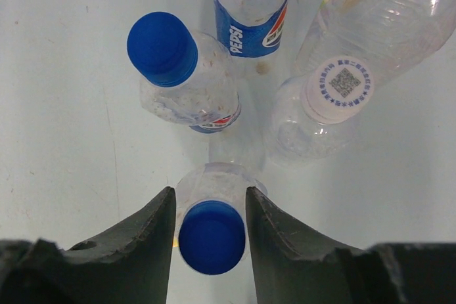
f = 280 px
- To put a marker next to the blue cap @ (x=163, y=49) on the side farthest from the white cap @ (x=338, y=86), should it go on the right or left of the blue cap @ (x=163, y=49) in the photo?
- left
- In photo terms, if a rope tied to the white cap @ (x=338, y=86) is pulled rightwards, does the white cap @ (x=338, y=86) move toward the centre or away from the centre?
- away from the centre
